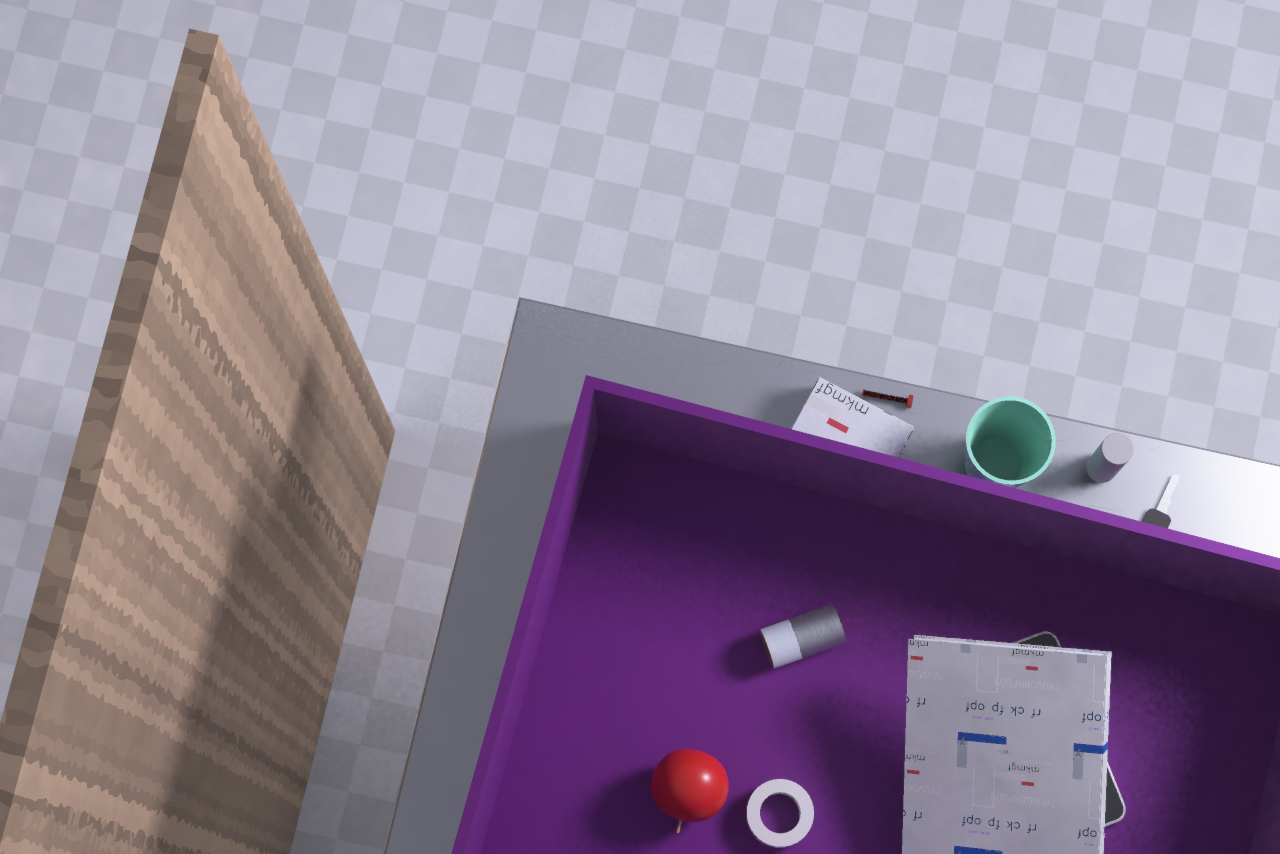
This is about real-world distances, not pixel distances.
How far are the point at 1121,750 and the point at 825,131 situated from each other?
112.3 cm

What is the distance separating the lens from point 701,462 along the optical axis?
7.496ft

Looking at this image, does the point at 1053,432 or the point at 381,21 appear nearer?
the point at 1053,432

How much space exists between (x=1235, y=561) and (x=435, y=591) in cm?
117.7

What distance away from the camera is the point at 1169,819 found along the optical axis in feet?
7.31

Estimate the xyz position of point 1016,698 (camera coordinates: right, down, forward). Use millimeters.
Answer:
(285, 206, 2144)

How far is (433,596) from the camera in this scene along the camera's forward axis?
121.11 inches

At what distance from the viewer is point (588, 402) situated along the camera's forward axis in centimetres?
212.4

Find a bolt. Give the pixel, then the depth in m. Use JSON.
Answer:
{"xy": [890, 397], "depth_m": 2.290}

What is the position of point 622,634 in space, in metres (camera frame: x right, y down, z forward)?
(-0.014, 0.165, 2.257)

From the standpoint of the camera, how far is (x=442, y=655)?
7.407ft

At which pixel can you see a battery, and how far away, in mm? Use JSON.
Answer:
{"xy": [803, 636], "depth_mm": 2224}

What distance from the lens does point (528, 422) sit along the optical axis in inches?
90.36

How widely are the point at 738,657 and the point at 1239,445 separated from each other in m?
1.04

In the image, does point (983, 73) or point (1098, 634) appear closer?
point (1098, 634)

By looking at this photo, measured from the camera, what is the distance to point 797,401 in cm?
229.8

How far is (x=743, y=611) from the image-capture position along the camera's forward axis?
226.1 cm

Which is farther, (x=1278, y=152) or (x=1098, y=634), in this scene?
(x=1278, y=152)

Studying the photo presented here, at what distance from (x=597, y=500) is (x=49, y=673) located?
622 mm
